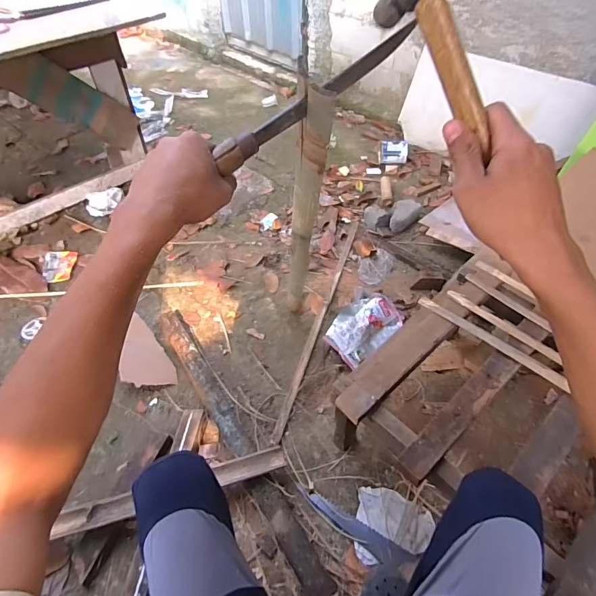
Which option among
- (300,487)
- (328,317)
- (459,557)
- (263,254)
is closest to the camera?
(459,557)

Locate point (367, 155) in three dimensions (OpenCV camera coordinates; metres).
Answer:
(0.371, -0.761, 2.086)

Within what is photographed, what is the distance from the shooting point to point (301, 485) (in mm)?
1029

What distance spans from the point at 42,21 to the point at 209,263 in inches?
39.08

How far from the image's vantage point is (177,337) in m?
1.307

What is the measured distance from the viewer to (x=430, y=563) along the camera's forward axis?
1.919ft

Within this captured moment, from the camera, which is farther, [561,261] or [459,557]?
[459,557]

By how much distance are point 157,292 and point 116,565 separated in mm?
880

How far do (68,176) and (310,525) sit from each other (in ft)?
6.704

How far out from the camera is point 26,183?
202.0 centimetres

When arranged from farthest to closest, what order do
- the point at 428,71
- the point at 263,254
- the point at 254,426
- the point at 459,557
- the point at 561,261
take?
1. the point at 428,71
2. the point at 263,254
3. the point at 254,426
4. the point at 459,557
5. the point at 561,261

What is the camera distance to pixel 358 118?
2342 mm

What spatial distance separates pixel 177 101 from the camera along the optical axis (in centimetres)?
258.1

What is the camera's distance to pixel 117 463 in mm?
1095

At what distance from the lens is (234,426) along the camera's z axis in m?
1.095

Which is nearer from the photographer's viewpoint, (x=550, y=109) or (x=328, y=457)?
(x=328, y=457)

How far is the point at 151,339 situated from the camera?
4.303 feet

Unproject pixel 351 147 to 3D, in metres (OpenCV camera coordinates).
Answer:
(0.296, -0.829, 2.150)

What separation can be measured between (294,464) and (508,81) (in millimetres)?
1728

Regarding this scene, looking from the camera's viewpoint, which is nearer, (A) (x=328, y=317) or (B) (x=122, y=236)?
(B) (x=122, y=236)

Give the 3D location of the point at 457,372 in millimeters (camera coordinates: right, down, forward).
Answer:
(504, 235, 1228)

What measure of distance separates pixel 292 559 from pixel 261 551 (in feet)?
0.293

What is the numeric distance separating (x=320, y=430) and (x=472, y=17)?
6.097 ft
